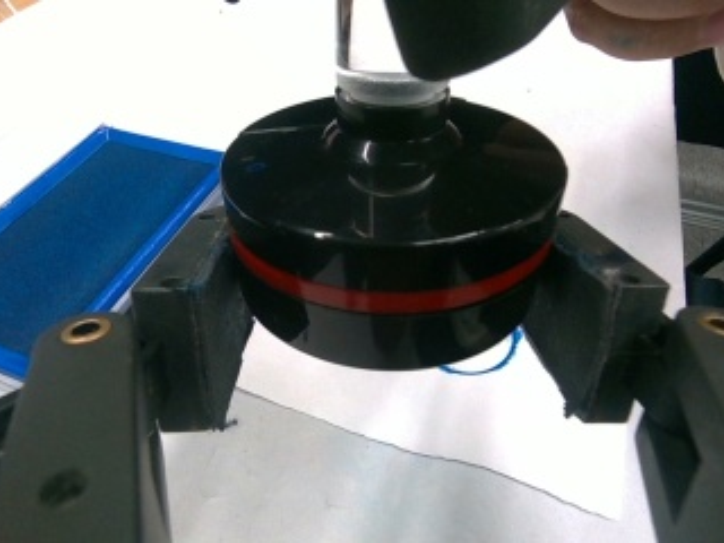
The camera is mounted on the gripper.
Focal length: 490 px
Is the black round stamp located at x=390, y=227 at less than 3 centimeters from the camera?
No.
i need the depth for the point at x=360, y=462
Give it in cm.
16.0 centimeters.
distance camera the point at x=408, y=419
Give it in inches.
6.6 inches.
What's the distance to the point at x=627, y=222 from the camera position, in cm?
22.9 centimeters.
